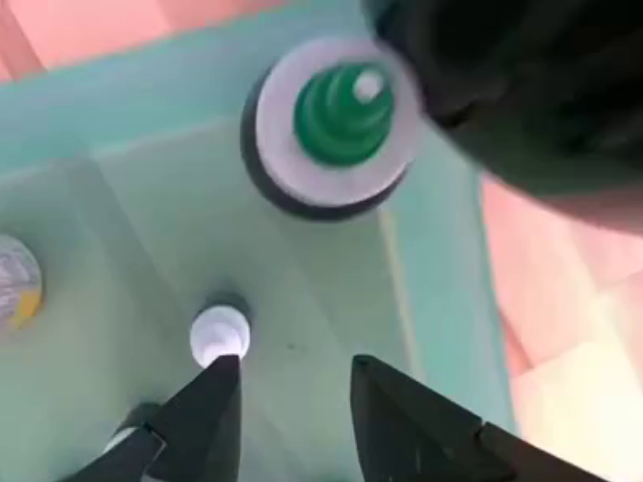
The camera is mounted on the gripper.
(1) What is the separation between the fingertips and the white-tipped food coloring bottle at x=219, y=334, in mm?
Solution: ~35 mm
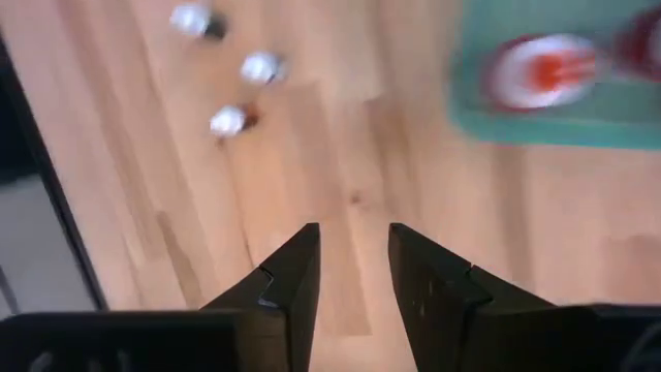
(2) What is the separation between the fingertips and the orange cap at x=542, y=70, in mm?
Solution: ~95 mm
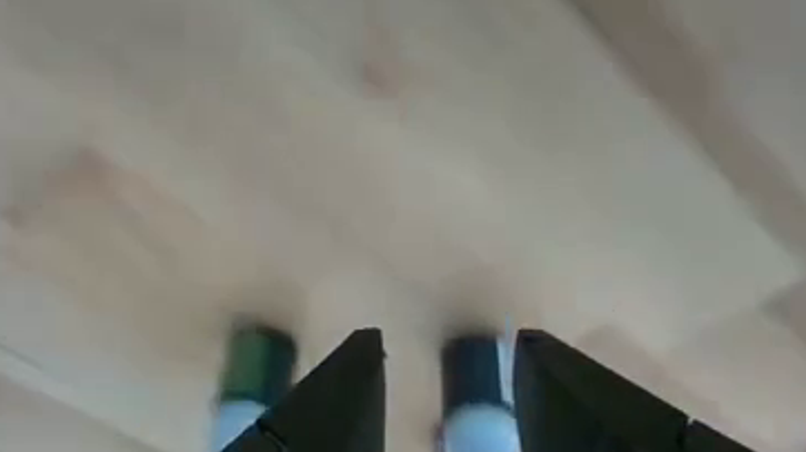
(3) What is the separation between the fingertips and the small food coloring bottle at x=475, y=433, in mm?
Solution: ~63 mm
